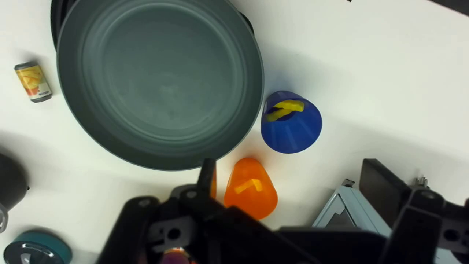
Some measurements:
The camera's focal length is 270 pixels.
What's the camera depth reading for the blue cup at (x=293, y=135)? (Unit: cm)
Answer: 38.5
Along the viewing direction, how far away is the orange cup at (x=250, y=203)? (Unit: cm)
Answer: 41.3
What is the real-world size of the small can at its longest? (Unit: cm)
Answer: 5.4
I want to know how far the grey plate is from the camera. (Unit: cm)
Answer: 37.6
